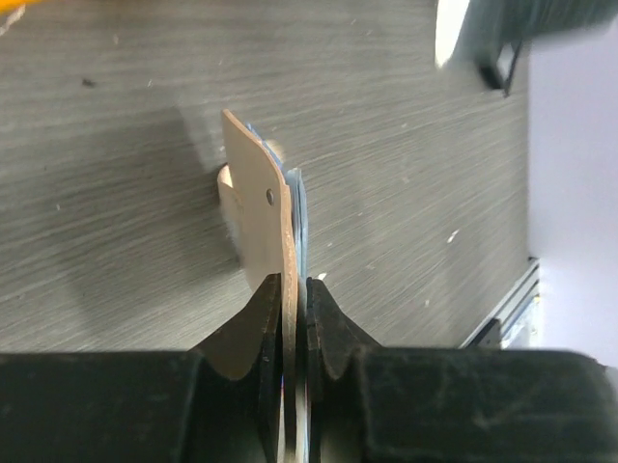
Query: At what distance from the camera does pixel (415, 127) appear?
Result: 0.41 metres
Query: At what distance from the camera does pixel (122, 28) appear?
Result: 0.20 metres
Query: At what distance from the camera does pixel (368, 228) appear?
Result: 0.37 metres
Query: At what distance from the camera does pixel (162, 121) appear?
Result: 0.22 metres
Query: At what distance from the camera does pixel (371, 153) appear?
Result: 0.36 metres
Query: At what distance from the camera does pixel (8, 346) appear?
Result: 0.18 metres
